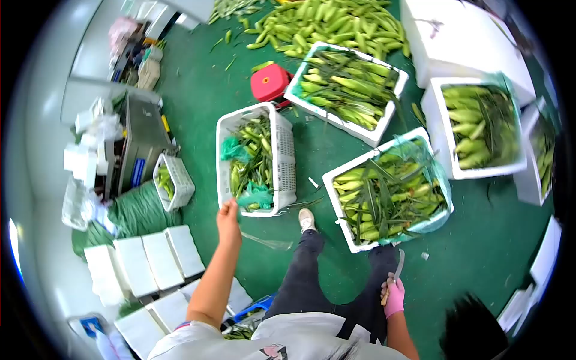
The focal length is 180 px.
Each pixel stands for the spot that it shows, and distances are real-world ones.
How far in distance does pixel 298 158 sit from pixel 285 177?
0.834 feet

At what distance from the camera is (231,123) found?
1240 millimetres

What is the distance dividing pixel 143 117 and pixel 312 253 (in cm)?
259.2

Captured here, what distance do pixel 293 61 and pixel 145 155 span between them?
6.500 ft

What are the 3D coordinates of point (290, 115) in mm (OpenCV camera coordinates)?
(38, -478, 1379)

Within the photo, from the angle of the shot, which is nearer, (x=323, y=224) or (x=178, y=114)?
(x=323, y=224)

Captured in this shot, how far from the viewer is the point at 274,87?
3.677 ft

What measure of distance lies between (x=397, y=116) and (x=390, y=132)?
0.124 meters

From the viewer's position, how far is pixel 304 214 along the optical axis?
1.265 m

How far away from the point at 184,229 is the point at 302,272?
6.179ft

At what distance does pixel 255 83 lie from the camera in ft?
3.956

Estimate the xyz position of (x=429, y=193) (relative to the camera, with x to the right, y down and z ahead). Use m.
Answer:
(0.700, 0.080, 0.692)

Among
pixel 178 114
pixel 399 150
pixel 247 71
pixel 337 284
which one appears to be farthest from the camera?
pixel 178 114

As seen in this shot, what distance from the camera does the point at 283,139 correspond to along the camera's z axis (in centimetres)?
116.2

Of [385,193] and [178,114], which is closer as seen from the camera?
[385,193]

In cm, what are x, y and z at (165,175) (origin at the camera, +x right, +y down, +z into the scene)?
(-146.1, -1.8, 189.9)

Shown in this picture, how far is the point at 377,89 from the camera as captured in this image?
78.1 centimetres

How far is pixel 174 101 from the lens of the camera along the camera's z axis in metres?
2.282

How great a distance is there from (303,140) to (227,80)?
3.787ft

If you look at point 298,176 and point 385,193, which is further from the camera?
point 298,176

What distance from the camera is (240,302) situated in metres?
1.409

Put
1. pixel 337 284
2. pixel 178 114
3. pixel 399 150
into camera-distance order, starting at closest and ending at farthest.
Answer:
pixel 399 150, pixel 337 284, pixel 178 114

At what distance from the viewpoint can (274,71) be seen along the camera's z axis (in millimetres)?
1153
